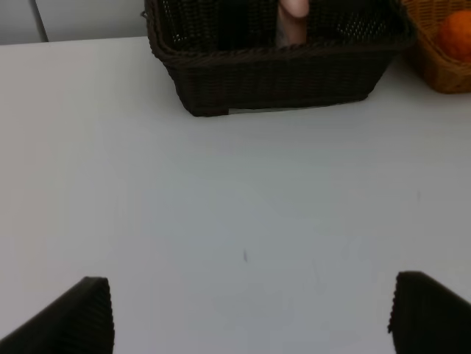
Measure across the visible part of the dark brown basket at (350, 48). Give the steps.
True span ≈ 26.0 cm
Edge pixels: (157, 58), (392, 58)
Apparent span = 392 − 157 = 235 px
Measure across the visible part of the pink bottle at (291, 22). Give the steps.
True span ≈ 3.5 cm
Edge pixels: (278, 22), (306, 24)
Apparent span = √((306 − 278)² + (24 − 22)²) = 28 px
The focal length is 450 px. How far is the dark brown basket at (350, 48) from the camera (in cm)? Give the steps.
Depth = focal length × true span / apparent span = 450 × 26.0 / 235 = 49.8 cm
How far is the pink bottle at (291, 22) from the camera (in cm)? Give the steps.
Depth = focal length × true span / apparent span = 450 × 3.5 / 28 = 56.2 cm
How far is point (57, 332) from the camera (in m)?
0.086
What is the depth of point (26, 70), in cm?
59.5
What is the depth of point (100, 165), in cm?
49.3
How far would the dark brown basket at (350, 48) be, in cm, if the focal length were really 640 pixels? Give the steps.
Depth = focal length × true span / apparent span = 640 × 26.0 / 235 = 70.8 cm
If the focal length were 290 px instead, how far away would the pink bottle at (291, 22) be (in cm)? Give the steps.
Depth = focal length × true span / apparent span = 290 × 3.5 / 28 = 36.2 cm
